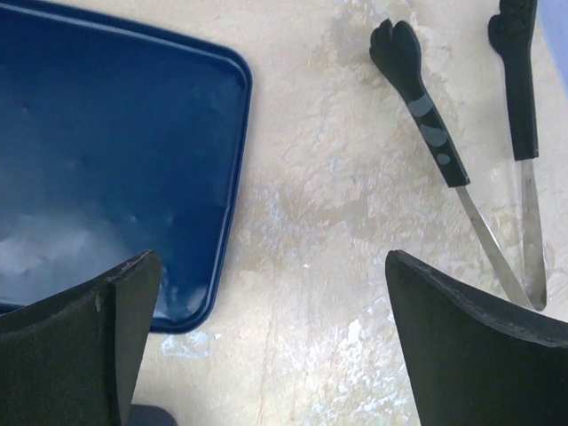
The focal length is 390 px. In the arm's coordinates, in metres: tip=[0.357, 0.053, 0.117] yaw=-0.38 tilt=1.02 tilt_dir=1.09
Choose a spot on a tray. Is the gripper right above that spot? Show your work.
Tray: pixel (69, 151)
Going straight down, the gripper lands at: (247, 261)
Offset right in the image ≈ -0.112 m
Offset up in the image ≈ 0.067 m
Image right, in the arm's axes = (cos(yaw), sin(yaw)) = (cos(-0.38), sin(-0.38)) = (0.929, -0.371)
Image up, in the arm's axes = (-sin(yaw), cos(yaw)) = (0.371, 0.929)
Move = offset right · image right + offset up · image up = -0.112 · (0.929, -0.371) + 0.067 · (0.371, 0.929) = (-0.079, 0.104) m
Target = tip + move = (0.357, 0.053) + (-0.079, 0.104) = (0.278, 0.157) m
Distance to move = √((-0.079)² + 0.104²) = 0.131 m
Lined up (within 0.02 m)? 0.131 ≥ 0.02, so no
